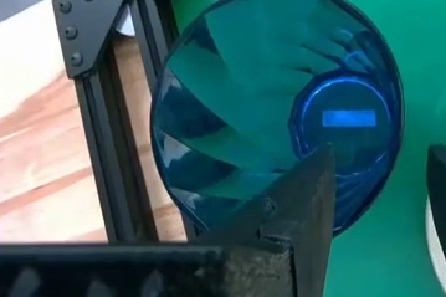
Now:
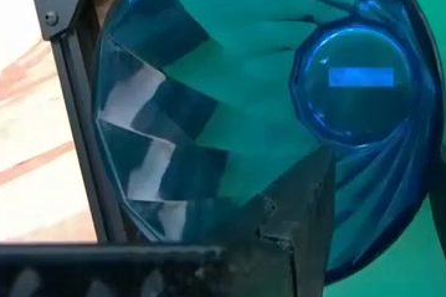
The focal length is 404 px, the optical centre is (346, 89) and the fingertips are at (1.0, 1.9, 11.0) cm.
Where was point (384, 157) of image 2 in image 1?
[362, 186]
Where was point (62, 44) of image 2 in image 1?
[85, 82]
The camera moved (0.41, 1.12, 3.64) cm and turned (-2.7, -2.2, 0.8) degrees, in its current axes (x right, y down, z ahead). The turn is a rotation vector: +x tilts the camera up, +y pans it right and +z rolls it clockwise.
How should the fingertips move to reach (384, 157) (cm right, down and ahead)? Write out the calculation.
In image 1: (362, 186)
Lens distortion: small
Without the rotation = (362, 186) rotated by (2.7, 2.2, -0.8) degrees = (379, 166)
Parallax in y = 166 - 157 = 9 px, too small to triangulate
Estimated depth ≈ 11.1 cm
Right of the camera = (x - centre x) · depth / focal length = (384 - 346) · 11.1 / 404 = 1.0 cm
Down from the camera = (y - centre y) · depth / focal length = (157 - 89) · 11.1 / 404 = 1.9 cm
Offset = (right, down, depth) - fingertips = (1.0, 1.9, 11.1) - (1.0, 1.9, 11.0) = (0.0, 0.0, 0.1) cm
If I closed now, would that point be between the fingertips? yes
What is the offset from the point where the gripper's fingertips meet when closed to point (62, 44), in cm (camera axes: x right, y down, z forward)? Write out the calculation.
In image 1: (85, 82)
Lens distortion: small
Without the rotation = (85, 82) rotated by (2.7, 2.2, -0.8) degrees = (106, 67)
Parallax in x = 106 - 62 = 44 px
Pixels from centre = 106 - 346 = -240 px
Depth = (focal length · move right - pixels from centre · move ahead) / parallax = (404 · 0.41 - (-240) · 3.64) / 44 = (165.64 - (-873.6)) / 44 = 1039.24 / 44 = 23.6 cm
Right of the camera ≈ -16.8 cm
Down from the camera ≈ -2.7 cm
Offset = (right, down, depth) - fingertips = (-16.8, -2.7, 23.6) - (1.0, 1.9, 11.0) = (-17.8, -4.6, 12.6) cm
If I closed now, would that point be between the fingertips? no
